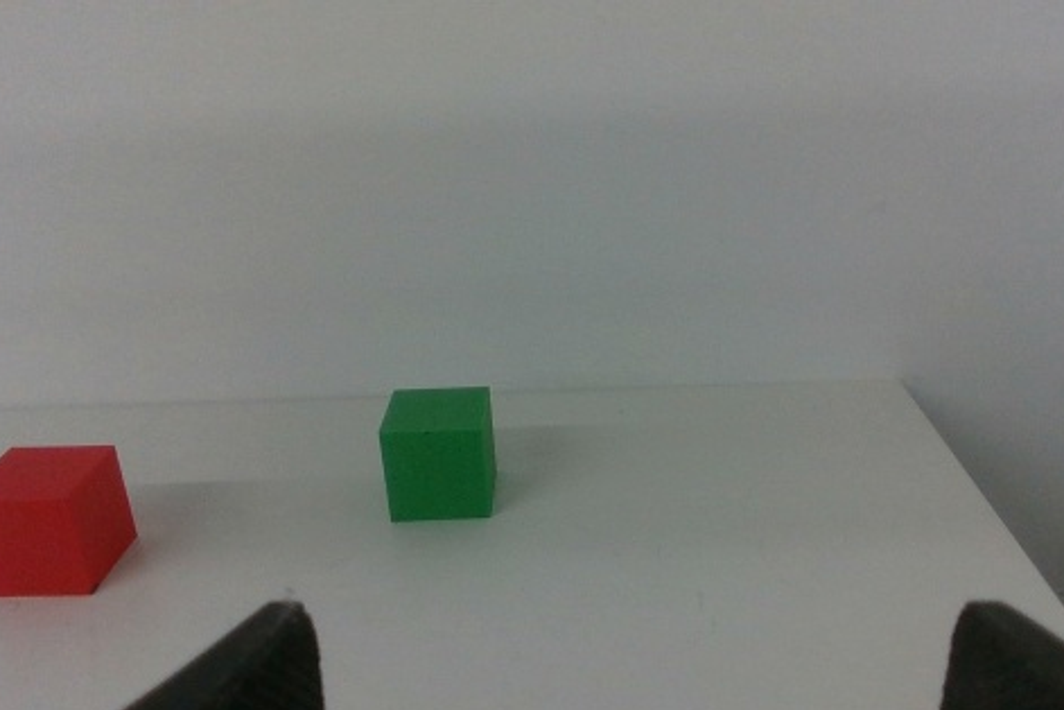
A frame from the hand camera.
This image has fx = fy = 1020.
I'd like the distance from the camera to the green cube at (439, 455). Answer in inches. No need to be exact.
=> I'd estimate 20 in.
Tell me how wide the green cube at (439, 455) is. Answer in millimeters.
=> I'd estimate 53 mm.
